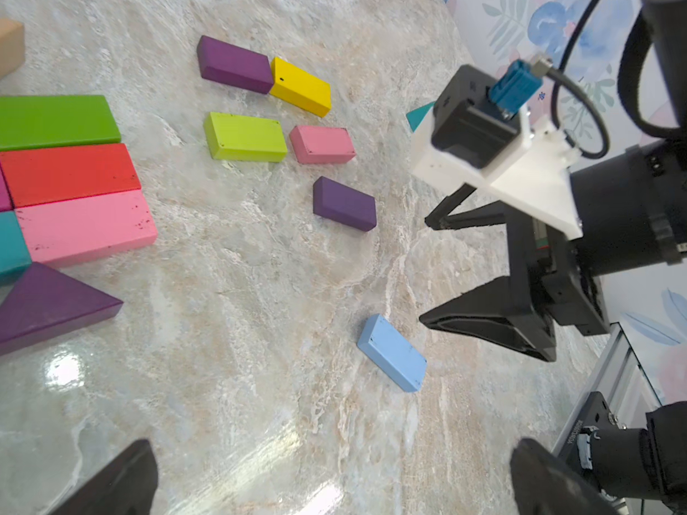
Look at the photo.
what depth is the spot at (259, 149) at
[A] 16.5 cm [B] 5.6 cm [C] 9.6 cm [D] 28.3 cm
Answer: [D]
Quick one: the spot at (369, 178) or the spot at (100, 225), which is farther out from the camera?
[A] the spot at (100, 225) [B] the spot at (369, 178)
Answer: [B]
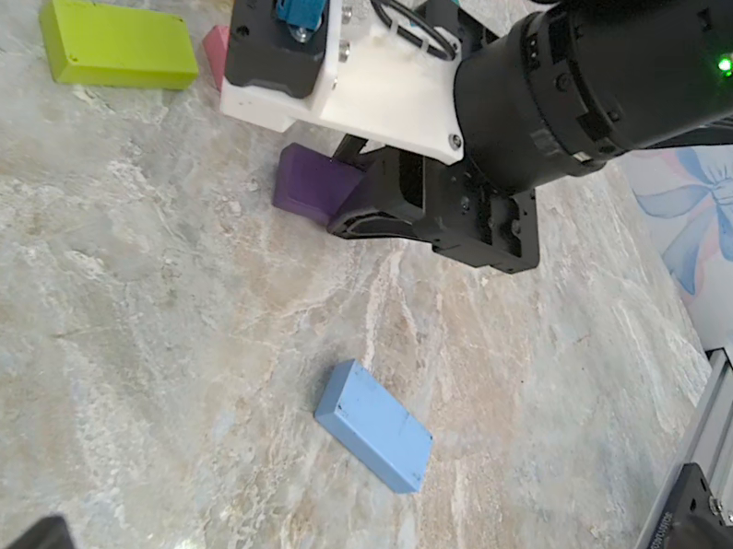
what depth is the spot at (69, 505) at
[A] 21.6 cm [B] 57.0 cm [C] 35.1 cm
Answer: [A]
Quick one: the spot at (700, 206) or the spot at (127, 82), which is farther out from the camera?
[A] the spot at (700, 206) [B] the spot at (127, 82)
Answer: [A]
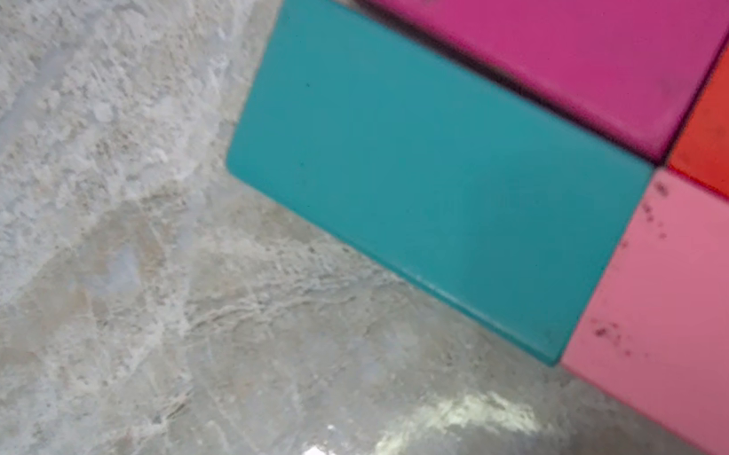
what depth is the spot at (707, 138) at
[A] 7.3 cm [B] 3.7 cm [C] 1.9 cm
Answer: [A]
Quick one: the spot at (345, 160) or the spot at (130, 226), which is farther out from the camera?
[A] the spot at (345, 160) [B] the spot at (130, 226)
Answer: [B]
